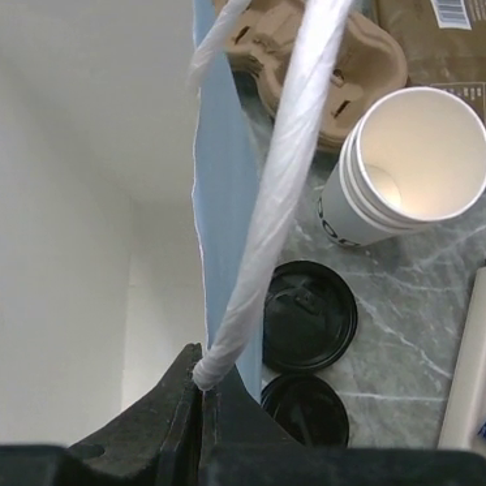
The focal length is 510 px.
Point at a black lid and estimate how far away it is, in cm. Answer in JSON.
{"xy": [309, 304], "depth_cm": 44.1}
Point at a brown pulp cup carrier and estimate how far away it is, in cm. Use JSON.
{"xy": [369, 72], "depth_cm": 43.0}
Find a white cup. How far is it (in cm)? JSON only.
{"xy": [413, 167], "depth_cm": 36.9}
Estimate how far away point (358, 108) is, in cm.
42.3
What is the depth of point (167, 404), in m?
0.10
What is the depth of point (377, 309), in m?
0.45
